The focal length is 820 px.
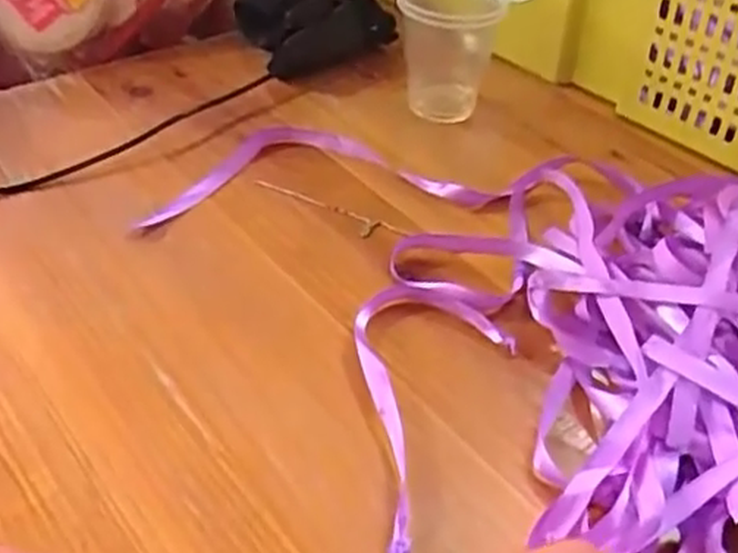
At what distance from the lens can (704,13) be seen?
0.486 m

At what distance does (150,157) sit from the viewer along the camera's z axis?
496 mm

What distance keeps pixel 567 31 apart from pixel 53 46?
0.359 metres

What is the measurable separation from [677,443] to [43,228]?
0.333 metres

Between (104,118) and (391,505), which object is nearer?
(391,505)

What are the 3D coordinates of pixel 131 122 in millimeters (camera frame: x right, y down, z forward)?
(-146, -95, 513)

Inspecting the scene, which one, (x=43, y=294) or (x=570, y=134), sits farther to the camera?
(x=570, y=134)

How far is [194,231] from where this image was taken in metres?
0.443

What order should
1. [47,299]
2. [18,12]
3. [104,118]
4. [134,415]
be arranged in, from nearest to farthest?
[134,415], [47,299], [104,118], [18,12]

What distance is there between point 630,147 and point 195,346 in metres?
0.333

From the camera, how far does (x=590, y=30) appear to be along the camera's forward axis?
57.8cm

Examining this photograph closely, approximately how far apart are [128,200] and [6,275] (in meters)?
0.088

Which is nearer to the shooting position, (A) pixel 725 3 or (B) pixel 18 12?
(A) pixel 725 3

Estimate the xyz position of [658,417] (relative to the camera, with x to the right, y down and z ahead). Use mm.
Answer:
(114, 56, 320)

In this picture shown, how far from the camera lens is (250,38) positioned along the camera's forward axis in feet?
2.019

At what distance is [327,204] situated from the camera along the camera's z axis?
47.0cm

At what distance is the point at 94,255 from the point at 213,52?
246 millimetres

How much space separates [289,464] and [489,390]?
0.096 metres

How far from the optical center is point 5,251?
1.395 ft

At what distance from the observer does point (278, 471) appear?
12.71 inches

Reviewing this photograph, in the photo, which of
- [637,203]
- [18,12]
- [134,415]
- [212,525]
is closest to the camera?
[212,525]

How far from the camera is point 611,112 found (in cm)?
56.9

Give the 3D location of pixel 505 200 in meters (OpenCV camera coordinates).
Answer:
(0.078, -0.044, 0.471)
